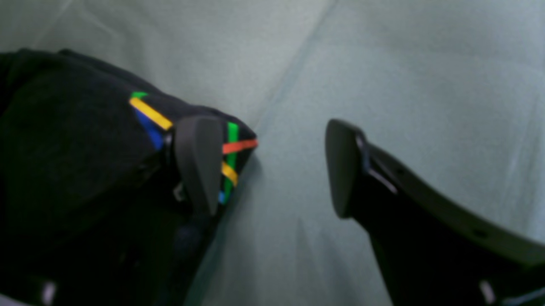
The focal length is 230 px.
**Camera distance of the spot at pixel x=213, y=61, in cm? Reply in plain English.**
The distance between the lens and the spot at pixel x=213, y=61 is 21 cm.

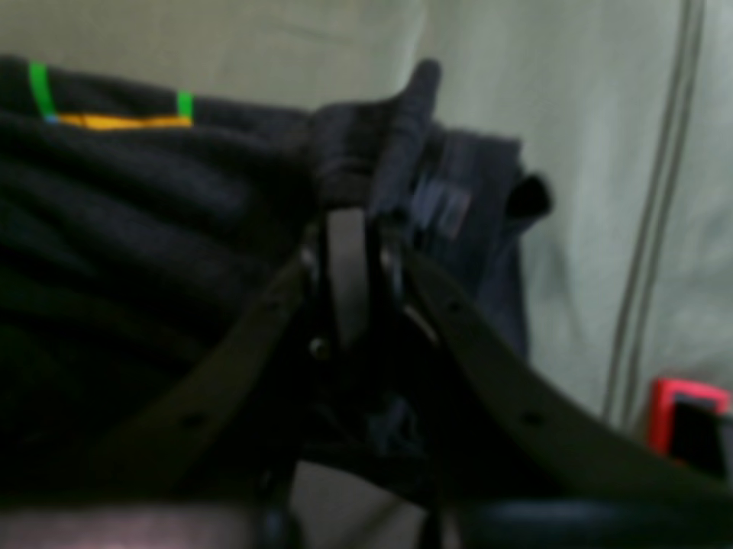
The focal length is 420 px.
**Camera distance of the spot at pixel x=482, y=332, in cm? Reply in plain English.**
The distance between the lens and the spot at pixel x=482, y=332 is 8 cm.

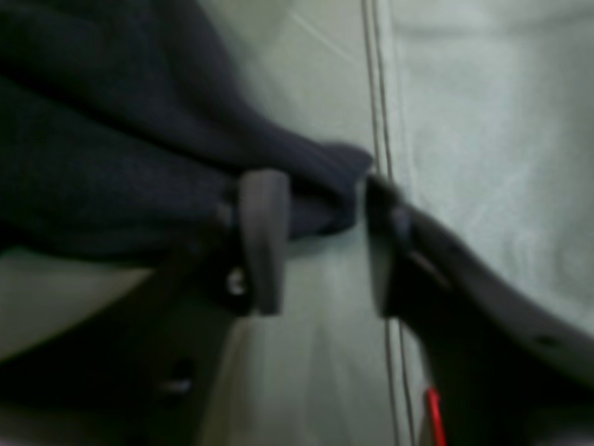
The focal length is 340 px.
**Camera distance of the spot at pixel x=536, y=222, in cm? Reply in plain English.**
The distance between the lens and the spot at pixel x=536, y=222 is 19 cm.

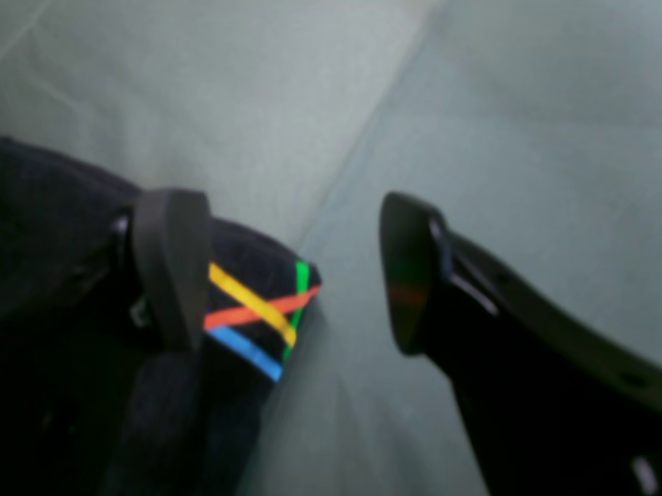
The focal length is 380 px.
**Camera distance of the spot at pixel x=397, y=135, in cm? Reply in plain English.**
The distance between the lens and the spot at pixel x=397, y=135 is 22 cm.

